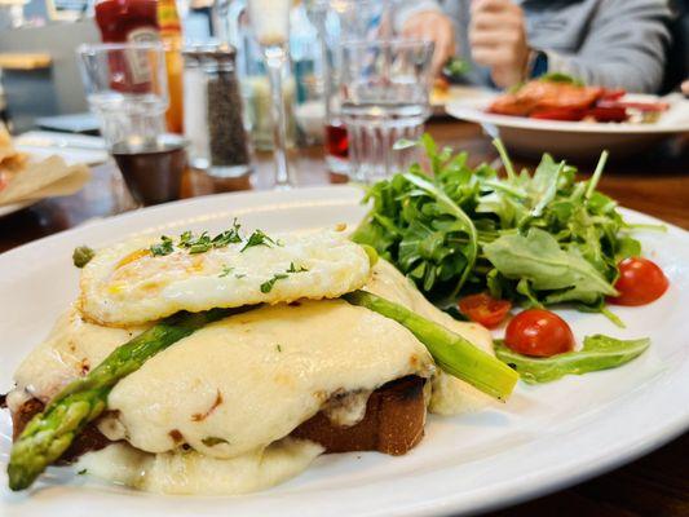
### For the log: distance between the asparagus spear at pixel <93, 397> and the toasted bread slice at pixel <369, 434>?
around 3.1 in

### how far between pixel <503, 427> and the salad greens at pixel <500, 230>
around 5.5 in

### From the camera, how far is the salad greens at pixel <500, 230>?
around 16.2 in

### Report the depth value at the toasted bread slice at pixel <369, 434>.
around 11.1 in

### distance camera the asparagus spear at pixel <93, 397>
around 10.4 in

